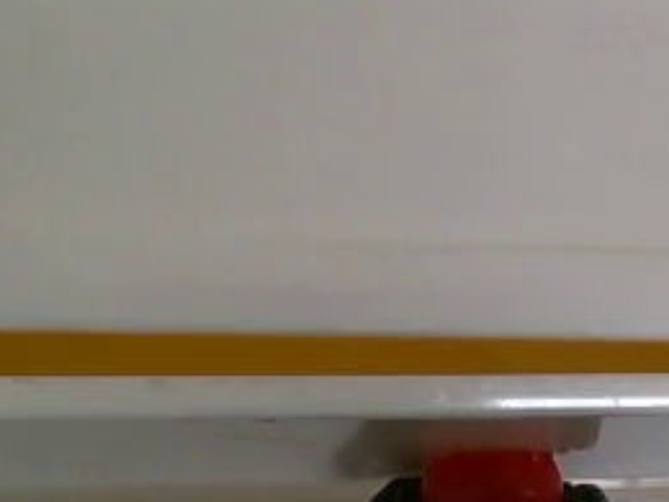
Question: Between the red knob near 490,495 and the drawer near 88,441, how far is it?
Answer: 4.8 cm

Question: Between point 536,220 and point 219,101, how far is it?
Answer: 3.4 cm

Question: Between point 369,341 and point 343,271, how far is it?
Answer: 0.7 cm

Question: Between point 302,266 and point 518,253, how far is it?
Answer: 2.1 cm

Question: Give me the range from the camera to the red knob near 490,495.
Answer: 12.4 cm

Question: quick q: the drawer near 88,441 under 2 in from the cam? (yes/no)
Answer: no

